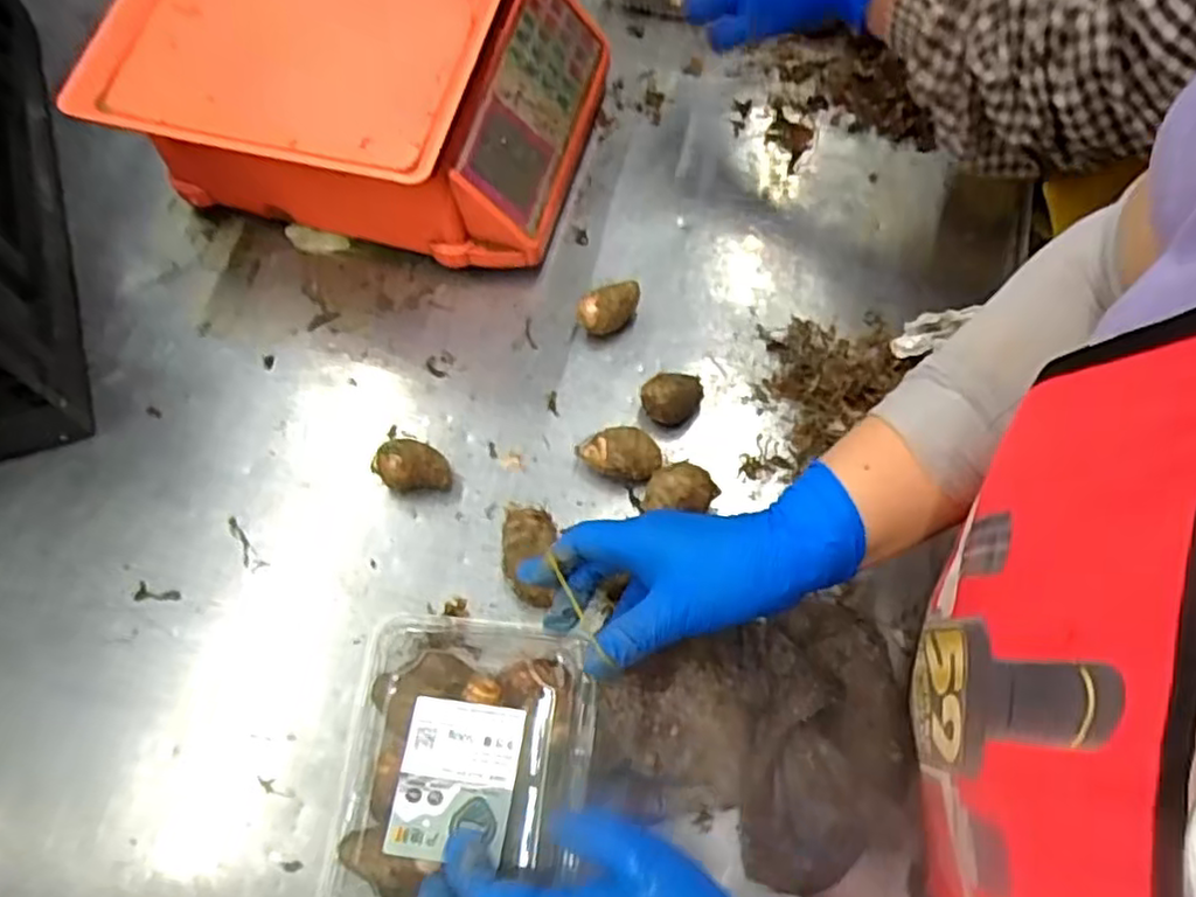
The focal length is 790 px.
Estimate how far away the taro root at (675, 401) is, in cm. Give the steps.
Opposite edges: (640, 398), (703, 398)
True size ≈ 4.5 cm
Size in pixels = 703 − 640 = 63 px
Depth = focal length × true size / size in pixels = 790 × 4.5 / 63 = 56.4 cm
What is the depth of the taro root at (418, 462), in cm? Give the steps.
Opposite edges: (371, 469), (452, 469)
True size ≈ 5.5 cm
Size in pixels = 452 − 371 = 81 px
Depth = focal length × true size / size in pixels = 790 × 5.5 / 81 = 53.6 cm
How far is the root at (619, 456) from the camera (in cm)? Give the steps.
Opposite edges: (577, 456), (663, 456)
True size ≈ 5.9 cm
Size in pixels = 663 − 577 = 86 px
Depth = focal length × true size / size in pixels = 790 × 5.9 / 86 = 54.2 cm
